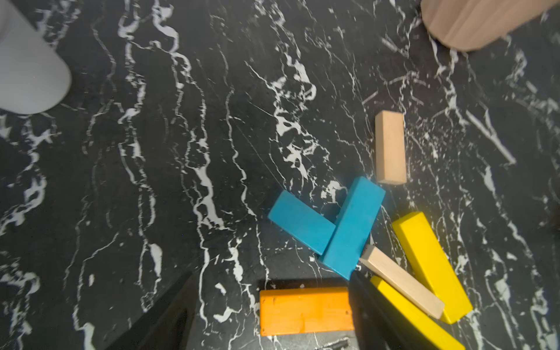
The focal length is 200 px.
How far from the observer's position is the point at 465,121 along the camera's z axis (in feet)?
0.800

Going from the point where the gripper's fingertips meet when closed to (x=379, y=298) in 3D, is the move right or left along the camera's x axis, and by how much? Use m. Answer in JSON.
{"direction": "right", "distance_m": 0.040}

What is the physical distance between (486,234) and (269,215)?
240mm

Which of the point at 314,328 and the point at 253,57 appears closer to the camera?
the point at 314,328

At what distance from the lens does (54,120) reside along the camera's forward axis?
0.647 ft

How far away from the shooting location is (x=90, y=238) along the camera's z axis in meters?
0.177

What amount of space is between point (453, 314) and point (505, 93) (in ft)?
0.896

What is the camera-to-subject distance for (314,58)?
245mm

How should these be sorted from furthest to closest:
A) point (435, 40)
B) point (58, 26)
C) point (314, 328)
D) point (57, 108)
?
1. point (435, 40)
2. point (58, 26)
3. point (57, 108)
4. point (314, 328)

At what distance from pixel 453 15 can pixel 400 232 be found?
0.251 meters

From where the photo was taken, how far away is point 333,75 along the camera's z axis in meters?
0.241

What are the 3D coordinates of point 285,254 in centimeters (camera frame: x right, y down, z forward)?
(1.1, 7.7, 19.1)

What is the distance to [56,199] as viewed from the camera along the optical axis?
0.595 feet

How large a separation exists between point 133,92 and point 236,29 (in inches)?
5.46

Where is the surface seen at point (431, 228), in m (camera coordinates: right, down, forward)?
(0.169, 0.059, 0.210)

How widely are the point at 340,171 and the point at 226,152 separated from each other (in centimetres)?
12.4

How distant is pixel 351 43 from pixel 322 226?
22.3 cm

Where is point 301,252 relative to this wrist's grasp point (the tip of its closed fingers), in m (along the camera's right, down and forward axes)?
(0.027, 0.025, 0.098)

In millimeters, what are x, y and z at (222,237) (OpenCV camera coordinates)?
(-49, 60, 188)

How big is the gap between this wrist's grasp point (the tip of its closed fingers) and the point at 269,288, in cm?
10.3

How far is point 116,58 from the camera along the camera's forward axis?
219mm

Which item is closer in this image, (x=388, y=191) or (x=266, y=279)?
(x=266, y=279)

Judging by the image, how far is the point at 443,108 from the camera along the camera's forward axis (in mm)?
246

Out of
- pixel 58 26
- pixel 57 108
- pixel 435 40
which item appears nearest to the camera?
pixel 57 108

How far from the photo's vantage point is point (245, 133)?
212 millimetres

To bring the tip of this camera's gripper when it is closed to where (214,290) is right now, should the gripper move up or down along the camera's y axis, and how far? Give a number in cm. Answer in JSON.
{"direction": "down", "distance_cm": 5.1}
